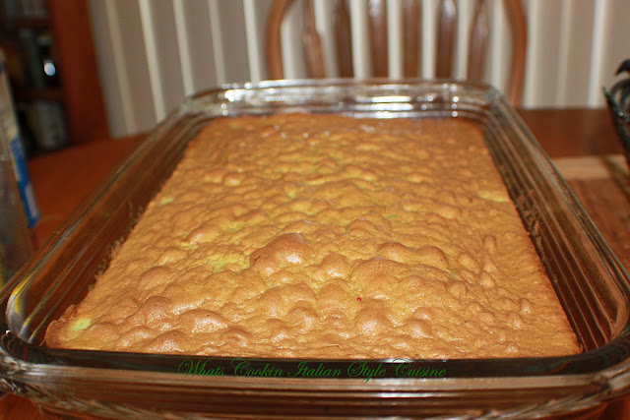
Input: Give the 3D distance separating the golden brown cake crust @ (326, 252) and the surface at (336, 245).
Output: I'd say 0.006 meters.
Input: I'd like the distance from the camera to the golden brown cake crust.
Output: It's 0.390 meters away.
Input: Compute the depth of the surface at (336, 245) in camera coordinates.
Output: The surface at (336, 245) sits about 0.392 meters away.
